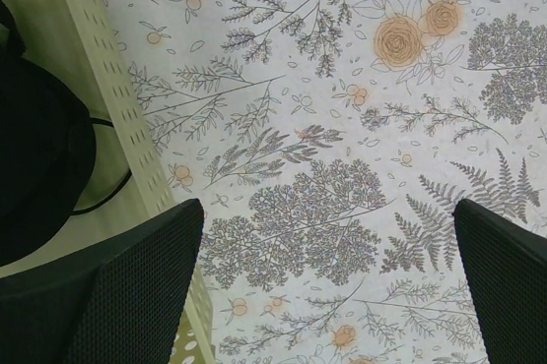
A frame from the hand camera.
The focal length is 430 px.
Query: Should the black garment at (7, 141) go left or right, in this view, to end up in line with the gripper?
[A] right
[B] left
Result: A
Query: Is advancing the gripper 96 millimetres enough to take its fingertips past the black garment at (7, 141)?
[A] Yes
[B] No
Result: A
